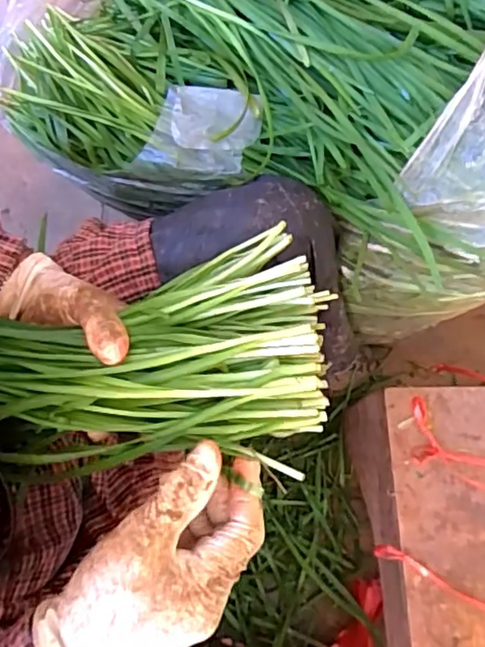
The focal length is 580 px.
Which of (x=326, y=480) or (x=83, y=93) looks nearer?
(x=83, y=93)

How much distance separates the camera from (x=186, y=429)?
39.1 cm

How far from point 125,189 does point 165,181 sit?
0.047 metres

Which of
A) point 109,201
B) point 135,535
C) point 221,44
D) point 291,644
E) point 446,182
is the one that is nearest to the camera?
point 135,535

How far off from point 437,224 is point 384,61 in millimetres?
157

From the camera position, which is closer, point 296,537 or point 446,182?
point 446,182

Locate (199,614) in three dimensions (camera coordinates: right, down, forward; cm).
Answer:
(-2.4, 15.2, 33.9)

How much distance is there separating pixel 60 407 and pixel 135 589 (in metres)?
0.124

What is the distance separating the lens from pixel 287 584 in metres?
0.860

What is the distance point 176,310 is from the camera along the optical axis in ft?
1.317

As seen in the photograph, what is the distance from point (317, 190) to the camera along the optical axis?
52.4 cm

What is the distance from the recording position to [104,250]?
0.494 m

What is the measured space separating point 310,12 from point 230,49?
0.086 meters

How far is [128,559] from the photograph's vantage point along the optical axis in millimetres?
333

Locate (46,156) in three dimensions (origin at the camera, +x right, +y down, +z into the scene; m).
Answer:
(-0.204, -0.176, 0.576)

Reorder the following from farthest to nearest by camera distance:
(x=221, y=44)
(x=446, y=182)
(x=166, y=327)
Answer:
(x=221, y=44) → (x=446, y=182) → (x=166, y=327)

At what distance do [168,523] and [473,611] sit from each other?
1.367 ft

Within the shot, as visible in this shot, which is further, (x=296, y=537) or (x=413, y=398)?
(x=296, y=537)

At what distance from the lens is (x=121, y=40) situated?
553 mm

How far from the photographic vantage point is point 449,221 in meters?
0.515

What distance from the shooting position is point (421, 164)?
0.487 metres

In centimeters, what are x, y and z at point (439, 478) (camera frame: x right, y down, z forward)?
(20.5, 15.6, 64.3)

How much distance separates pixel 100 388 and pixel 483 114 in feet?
1.196
